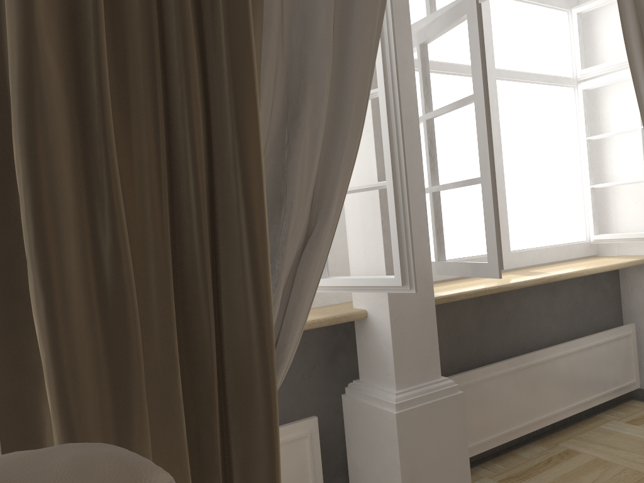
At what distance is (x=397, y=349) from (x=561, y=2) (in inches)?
95.0

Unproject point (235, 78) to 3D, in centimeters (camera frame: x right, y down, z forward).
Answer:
(-16, -30, 103)

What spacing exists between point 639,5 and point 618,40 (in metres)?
1.14

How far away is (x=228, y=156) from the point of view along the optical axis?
105 cm

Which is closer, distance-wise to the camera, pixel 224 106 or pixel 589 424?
pixel 224 106

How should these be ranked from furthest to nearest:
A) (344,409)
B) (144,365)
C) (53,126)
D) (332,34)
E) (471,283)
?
1. (471,283)
2. (344,409)
3. (332,34)
4. (144,365)
5. (53,126)

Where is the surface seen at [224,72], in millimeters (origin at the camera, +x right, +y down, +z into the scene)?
(-182, -318, 1046)

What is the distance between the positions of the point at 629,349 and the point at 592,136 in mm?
1170

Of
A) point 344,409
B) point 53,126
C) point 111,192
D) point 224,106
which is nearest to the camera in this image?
point 53,126

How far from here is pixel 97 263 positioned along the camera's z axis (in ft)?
2.94

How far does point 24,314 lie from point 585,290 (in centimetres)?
281

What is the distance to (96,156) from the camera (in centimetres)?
91

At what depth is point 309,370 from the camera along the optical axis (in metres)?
2.05

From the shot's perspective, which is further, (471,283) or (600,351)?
(600,351)

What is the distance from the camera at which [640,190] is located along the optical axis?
9.85 feet

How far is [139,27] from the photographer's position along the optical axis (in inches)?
39.5

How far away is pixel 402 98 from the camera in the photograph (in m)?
1.86

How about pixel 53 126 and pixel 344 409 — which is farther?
pixel 344 409

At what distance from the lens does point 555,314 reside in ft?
9.26

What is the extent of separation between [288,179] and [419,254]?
0.80 m

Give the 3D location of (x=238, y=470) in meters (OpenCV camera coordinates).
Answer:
(-0.16, 0.43, 1.05)

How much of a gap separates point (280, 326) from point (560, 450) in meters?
1.90

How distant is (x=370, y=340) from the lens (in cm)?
190
